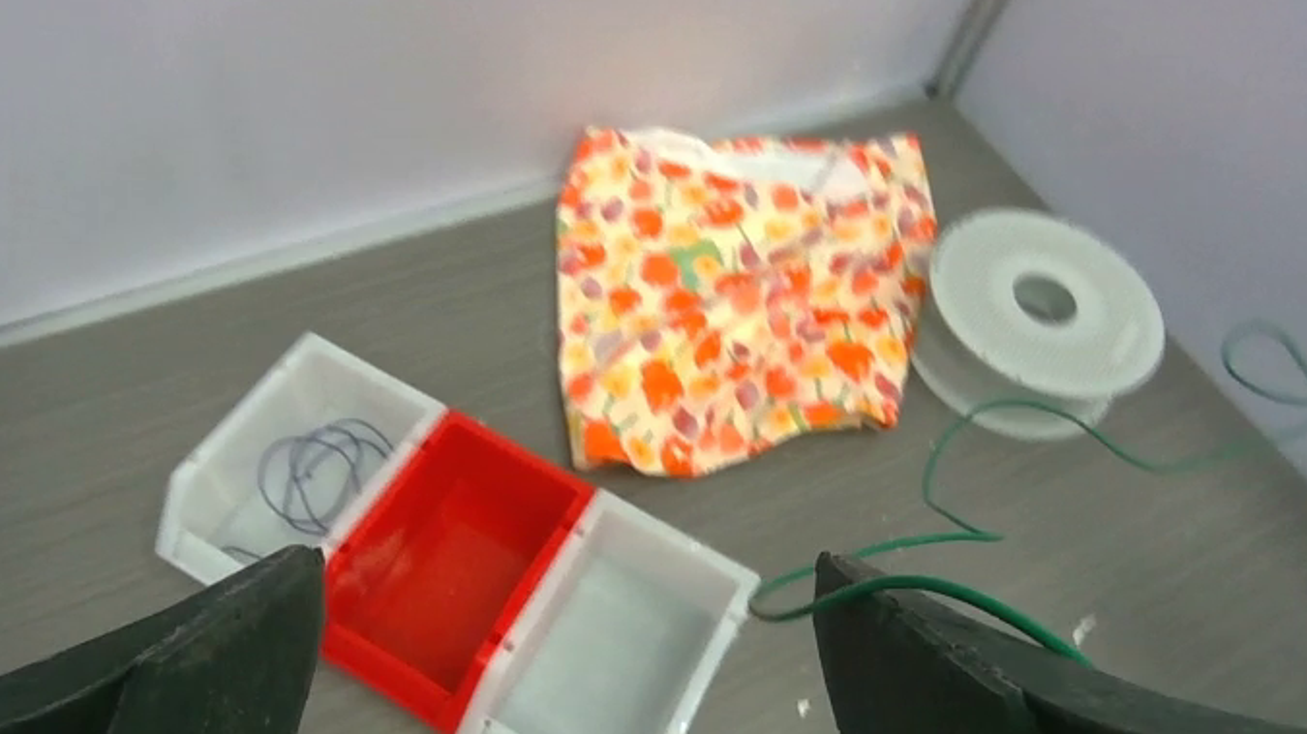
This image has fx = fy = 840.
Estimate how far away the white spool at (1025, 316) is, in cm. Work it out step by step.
Real size ≈ 20.0 cm
Edge pixels: (929, 303), (1163, 336)
Apparent size = sqrt((1163 - 929)^2 + (336 - 303)^2) = 236 px
Distance = focal length * real size / apparent size = 840 * 20.0 / 236 = 71.2 cm
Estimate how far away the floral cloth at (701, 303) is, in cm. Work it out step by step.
Real size ≈ 32.0 cm
Edge pixels: (558, 301), (918, 308)
Apparent size = sqrt((918 - 558)^2 + (308 - 301)^2) = 360 px
Distance = focal length * real size / apparent size = 840 * 32.0 / 360 = 74.7 cm
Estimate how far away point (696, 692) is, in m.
0.506
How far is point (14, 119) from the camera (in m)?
0.571
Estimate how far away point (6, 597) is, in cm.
57.7
